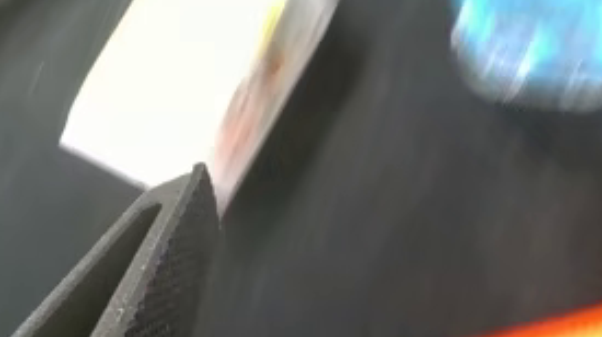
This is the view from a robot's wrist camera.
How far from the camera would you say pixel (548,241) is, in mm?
206 mm.
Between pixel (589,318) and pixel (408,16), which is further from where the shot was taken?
Pixel (408,16).
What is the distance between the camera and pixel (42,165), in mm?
263 mm.
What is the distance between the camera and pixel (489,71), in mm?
222 mm.
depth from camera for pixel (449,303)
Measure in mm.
210 mm.
